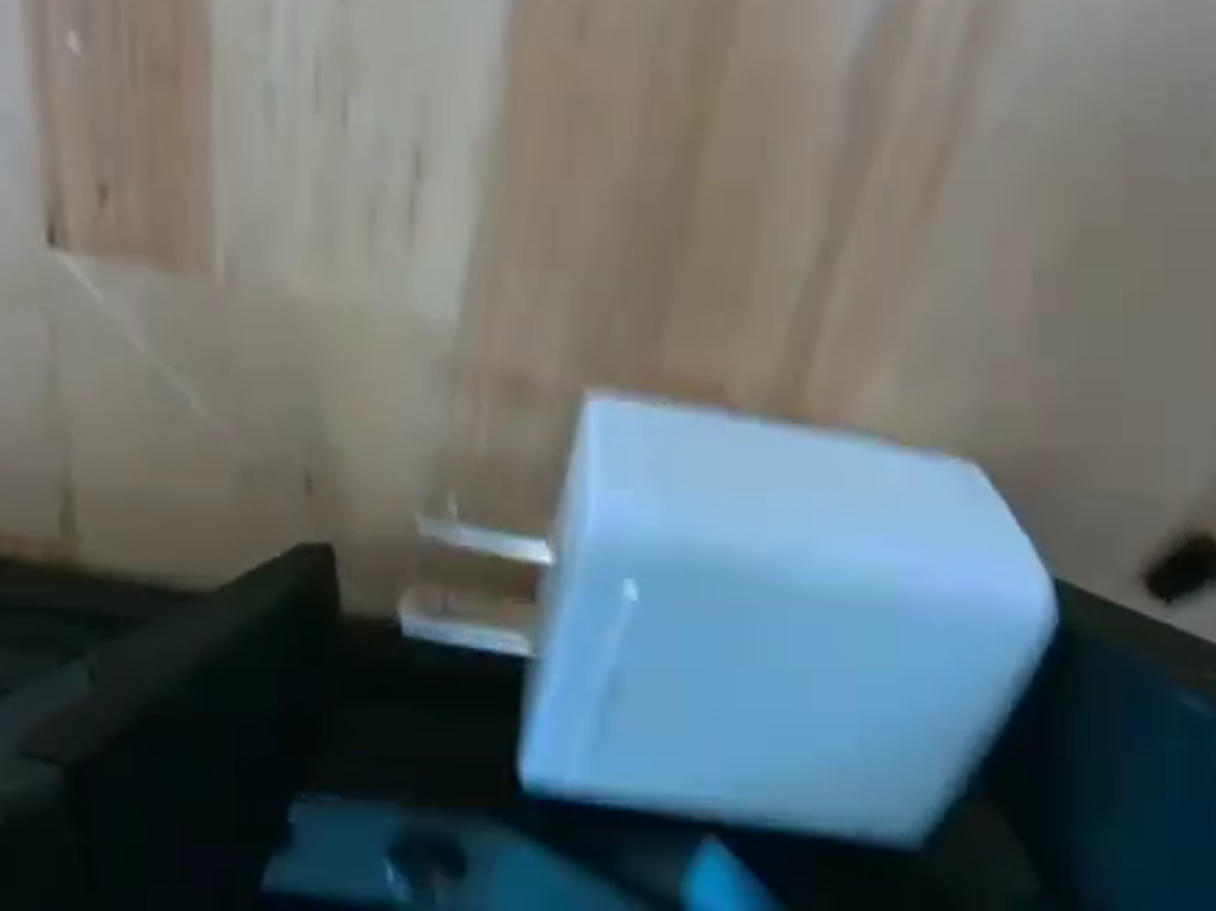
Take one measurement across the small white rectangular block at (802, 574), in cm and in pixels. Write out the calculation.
Physical size ≈ 4.0 cm
Opposite edges: (763, 822), (826, 431)
Apparent size = √((826 − 763)² + (822 − 431)²) = 396 px
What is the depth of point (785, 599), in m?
0.077
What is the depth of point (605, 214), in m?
0.087
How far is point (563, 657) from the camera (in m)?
0.081
